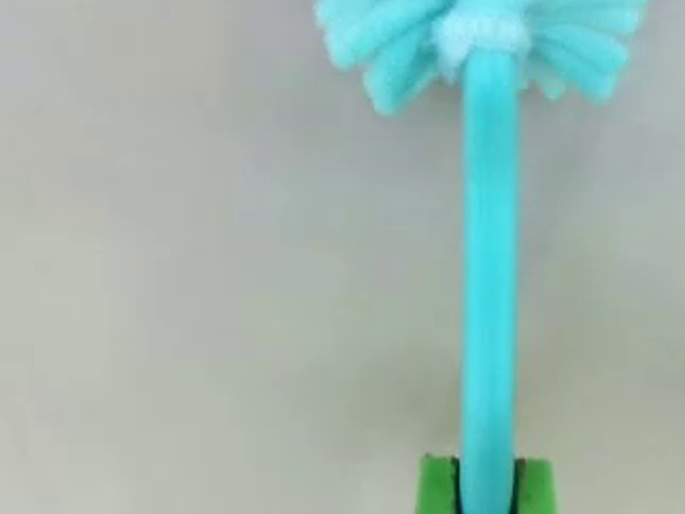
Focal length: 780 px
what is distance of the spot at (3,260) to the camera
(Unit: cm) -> Roughly 32.3 cm.
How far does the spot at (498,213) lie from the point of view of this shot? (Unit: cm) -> Roughly 13.1 cm.
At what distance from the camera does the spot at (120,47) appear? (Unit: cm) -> Roughly 29.1 cm.
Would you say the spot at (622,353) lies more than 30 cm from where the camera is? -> No.
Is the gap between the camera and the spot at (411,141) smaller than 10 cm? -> No.
